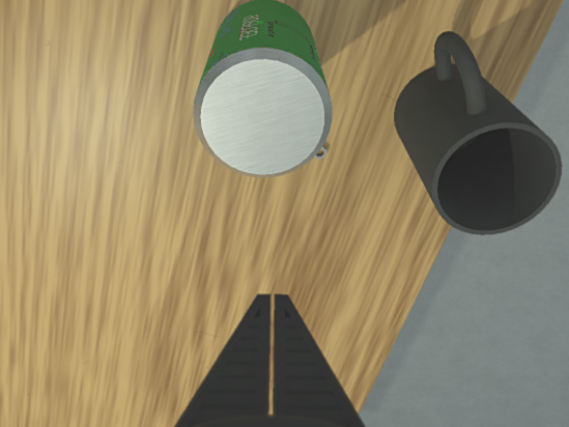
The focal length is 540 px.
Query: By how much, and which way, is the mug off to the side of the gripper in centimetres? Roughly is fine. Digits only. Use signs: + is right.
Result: 14
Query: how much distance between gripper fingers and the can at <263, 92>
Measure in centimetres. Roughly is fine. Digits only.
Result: 12
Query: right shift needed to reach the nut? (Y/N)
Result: Y
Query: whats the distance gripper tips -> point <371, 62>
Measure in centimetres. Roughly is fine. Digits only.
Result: 25
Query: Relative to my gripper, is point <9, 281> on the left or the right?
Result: left
